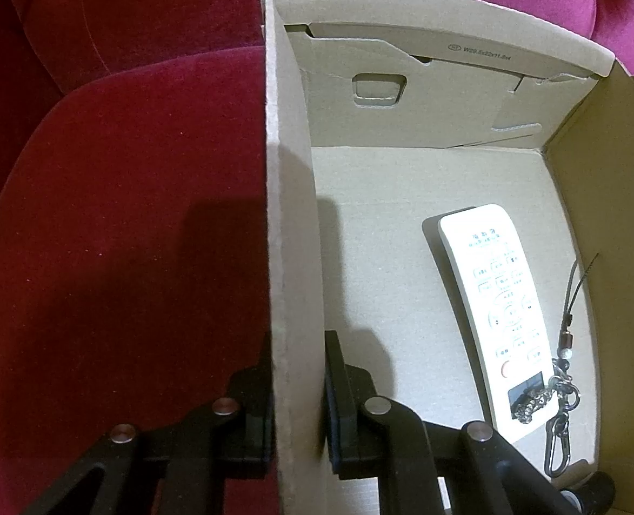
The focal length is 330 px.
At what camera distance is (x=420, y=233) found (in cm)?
19.5

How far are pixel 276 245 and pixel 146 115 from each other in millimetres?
243

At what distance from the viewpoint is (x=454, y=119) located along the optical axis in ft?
0.621

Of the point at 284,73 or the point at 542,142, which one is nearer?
the point at 284,73

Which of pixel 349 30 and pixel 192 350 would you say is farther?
pixel 192 350

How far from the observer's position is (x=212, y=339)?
6.74 inches

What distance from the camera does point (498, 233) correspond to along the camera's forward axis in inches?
6.62

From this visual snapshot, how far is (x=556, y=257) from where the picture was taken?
192 millimetres

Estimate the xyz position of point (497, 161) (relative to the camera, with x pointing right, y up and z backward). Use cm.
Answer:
(13.6, 7.1, -21.6)

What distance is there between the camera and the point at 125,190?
8.16 inches

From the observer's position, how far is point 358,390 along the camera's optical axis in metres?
0.089

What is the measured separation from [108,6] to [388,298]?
0.357m

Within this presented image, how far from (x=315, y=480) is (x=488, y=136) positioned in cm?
23.1

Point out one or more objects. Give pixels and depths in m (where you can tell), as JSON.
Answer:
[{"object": "red sofa", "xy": [114, 234], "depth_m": 0.194}, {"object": "cardboard box", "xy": [292, 207]}, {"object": "keychain", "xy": [562, 386], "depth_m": 0.151}]

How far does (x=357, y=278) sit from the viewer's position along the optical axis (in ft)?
0.606

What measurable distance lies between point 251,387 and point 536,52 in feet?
0.687

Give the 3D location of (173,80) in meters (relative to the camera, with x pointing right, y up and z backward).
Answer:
(-0.130, 0.163, -0.254)

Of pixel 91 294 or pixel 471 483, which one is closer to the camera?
pixel 471 483
